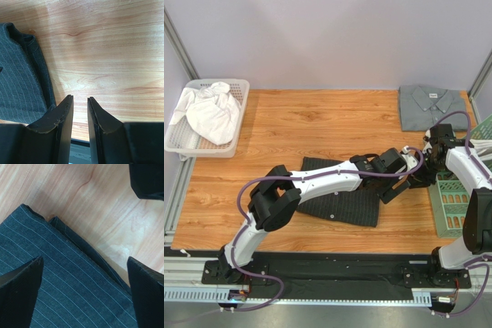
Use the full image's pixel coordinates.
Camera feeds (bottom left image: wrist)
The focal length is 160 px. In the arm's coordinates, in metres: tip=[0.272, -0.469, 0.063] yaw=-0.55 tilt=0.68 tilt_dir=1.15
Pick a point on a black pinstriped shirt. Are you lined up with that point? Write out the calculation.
Black pinstriped shirt: pixel (81, 298)
Going straight down, the gripper lands at: (88, 248)
Gap right in the image ≈ -0.006 m
Gap up in the image ≈ -0.052 m
Image right, in the arm's axes = (cos(yaw), sin(yaw)) = (cos(-0.55), sin(-0.55)) = (0.853, -0.523)
Image up, in the arm's axes = (-sin(yaw), cos(yaw)) = (0.523, 0.853)
Move = gap right × image right + gap up × image up = -0.006 × (0.853, -0.523) + (-0.052) × (0.523, 0.853) = (-0.032, -0.041) m
Target = tip + move = (0.272, -0.469) + (-0.032, -0.041) = (0.240, -0.510) m
Length of the move = √((-0.032)² + (-0.041)²) = 0.052 m
Lined up (within 0.02 m)? 0.052 ≥ 0.02, so no
